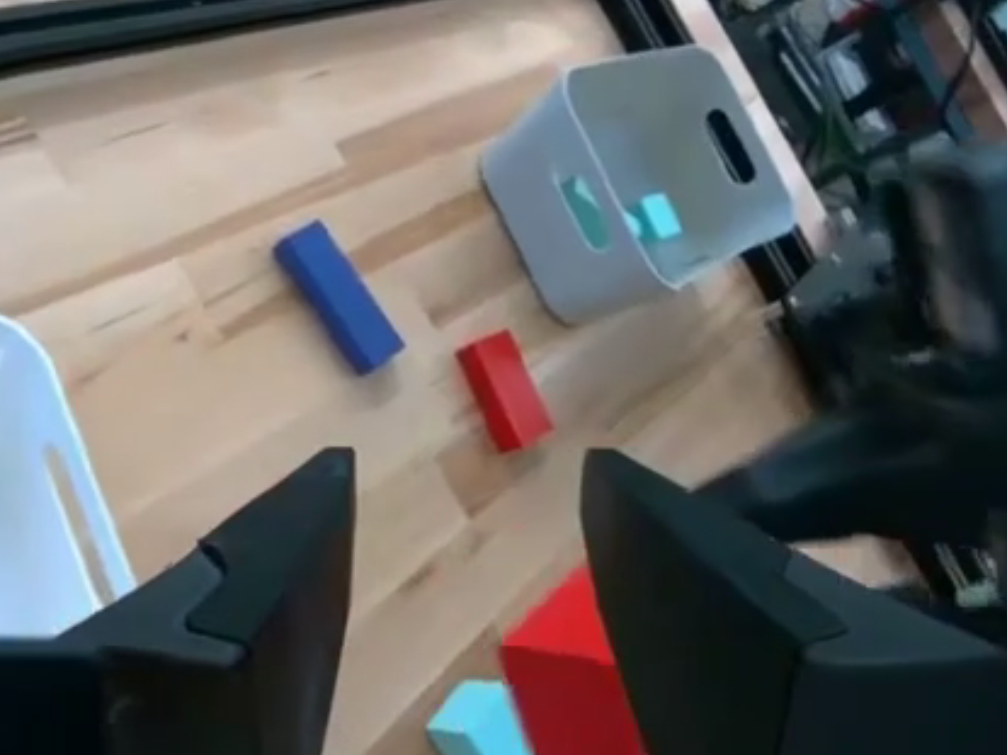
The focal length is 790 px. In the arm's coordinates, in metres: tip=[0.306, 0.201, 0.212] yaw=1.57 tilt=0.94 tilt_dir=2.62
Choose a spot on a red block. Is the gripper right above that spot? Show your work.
Red block: pixel (498, 379)
Going straight down, the gripper lands at: (87, 622)
Gap right in the image ≈ 0.185 m
Gap up in the image ≈ 0.130 m
Image right, in the arm's axes = (cos(yaw), sin(yaw)) = (cos(1.57), sin(1.57)) = (0.001, 1.000)
Image up, in the arm's axes = (-sin(yaw), cos(yaw)) = (-1.000, 0.001)
Move = gap right × image right + gap up × image up = 0.185 × (0.001, 1.000) + 0.130 × (-1.000, 0.001) = (-0.130, 0.185) m
Target = tip + move = (0.306, 0.201) + (-0.130, 0.185) = (0.176, 0.386) m
Length of the move = √((-0.130)² + 0.185²) = 0.226 m
Lined up (within 0.02 m)? 0.226 ≥ 0.02, so no
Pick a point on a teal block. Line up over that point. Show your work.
Teal block: pixel (471, 729)
Going straight down, the gripper lands at: (87, 622)
Gap right in the image ≈ 0.156 m
Gap up in the image ≈ -0.037 m
Image right, in the arm's axes = (cos(yaw), sin(yaw)) = (cos(1.57), sin(1.57)) = (0.001, 1.000)
Image up, in the arm's axes = (-sin(yaw), cos(yaw)) = (-1.000, 0.001)
Move = gap right × image right + gap up × image up = 0.156 × (0.001, 1.000) + (-0.037) × (-1.000, 0.001) = (0.037, 0.156) m
Target = tip + move = (0.306, 0.201) + (0.037, 0.156) = (0.343, 0.357) m
Length of the move = √(0.037² + 0.156²) = 0.160 m
Lined up before moving (within 0.02 m)? 0.160 ≥ 0.02, so no
